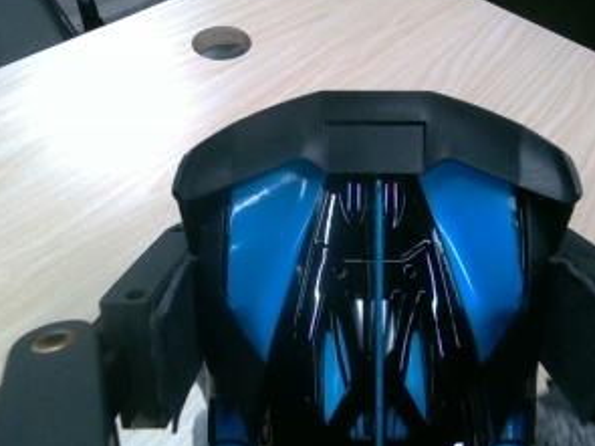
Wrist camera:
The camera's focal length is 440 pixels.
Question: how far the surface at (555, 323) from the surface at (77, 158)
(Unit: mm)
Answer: 296 millimeters

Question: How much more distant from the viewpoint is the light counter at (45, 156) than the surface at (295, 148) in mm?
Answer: 223 millimeters

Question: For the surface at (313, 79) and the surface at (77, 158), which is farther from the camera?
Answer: the surface at (313, 79)

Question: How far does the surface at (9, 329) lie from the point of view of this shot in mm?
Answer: 227 millimeters

